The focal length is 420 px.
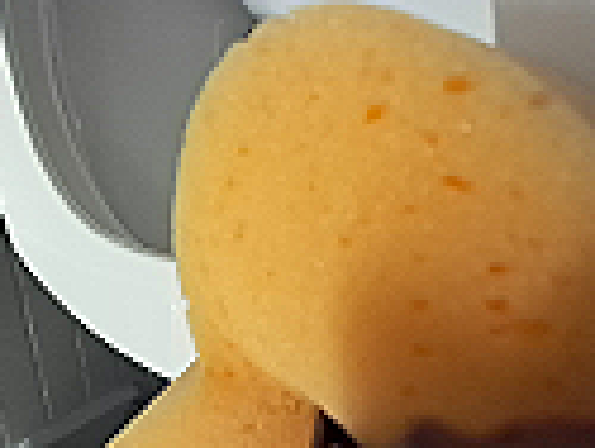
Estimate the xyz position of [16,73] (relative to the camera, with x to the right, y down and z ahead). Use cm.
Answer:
(-20.0, -10.7, 29.3)

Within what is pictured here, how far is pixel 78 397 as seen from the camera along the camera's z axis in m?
0.854

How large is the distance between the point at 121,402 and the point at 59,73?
0.809 m

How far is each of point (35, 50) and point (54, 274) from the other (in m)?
0.171

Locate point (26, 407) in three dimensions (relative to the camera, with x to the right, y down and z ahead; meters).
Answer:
(-0.506, 0.342, 0.762)

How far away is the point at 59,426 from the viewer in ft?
2.709

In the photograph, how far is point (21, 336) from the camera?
2.329ft

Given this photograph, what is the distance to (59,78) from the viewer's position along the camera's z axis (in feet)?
1.099

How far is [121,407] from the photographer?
916mm

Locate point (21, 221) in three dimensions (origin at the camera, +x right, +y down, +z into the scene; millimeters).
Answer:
(-225, -2, 335)

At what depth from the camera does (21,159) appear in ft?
1.028

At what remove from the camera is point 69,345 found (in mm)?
796

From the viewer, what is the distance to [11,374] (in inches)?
28.25

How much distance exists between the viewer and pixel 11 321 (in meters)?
0.688
